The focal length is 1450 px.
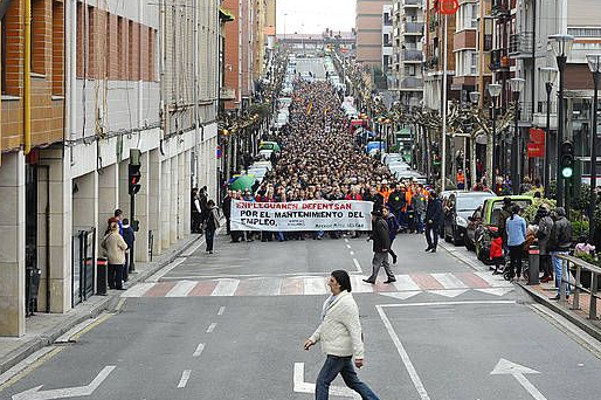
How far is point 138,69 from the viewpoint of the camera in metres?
39.7

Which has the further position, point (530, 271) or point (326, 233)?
point (326, 233)

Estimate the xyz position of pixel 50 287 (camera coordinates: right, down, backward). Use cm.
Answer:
(-464, 162, -2698)

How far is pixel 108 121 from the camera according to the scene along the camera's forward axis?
33053mm

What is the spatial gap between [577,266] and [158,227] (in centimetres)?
2019

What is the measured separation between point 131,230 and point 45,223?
670 cm

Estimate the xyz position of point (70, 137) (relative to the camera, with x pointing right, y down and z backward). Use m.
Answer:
(-4.37, -1.19, -27.61)

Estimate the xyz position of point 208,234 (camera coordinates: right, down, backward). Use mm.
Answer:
(-2749, 1034, -43381)

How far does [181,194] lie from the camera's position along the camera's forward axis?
52040mm

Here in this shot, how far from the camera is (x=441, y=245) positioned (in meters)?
44.4

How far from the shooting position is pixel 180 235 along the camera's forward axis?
5162cm

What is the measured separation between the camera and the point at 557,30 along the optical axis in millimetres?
61851

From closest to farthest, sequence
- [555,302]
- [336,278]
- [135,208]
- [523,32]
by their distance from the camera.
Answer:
[336,278] → [555,302] → [135,208] → [523,32]

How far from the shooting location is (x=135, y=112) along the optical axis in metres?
38.2

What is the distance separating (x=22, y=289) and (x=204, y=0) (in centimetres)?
4111

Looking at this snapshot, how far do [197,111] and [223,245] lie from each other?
37.6 feet

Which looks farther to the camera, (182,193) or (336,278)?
(182,193)

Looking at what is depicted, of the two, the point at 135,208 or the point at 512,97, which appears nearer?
the point at 135,208

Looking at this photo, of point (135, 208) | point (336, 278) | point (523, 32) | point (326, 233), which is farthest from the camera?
point (523, 32)

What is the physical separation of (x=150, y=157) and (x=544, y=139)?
827 inches

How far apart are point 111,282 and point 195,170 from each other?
27.8m

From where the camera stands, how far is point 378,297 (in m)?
29.3

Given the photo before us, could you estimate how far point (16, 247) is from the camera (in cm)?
2327
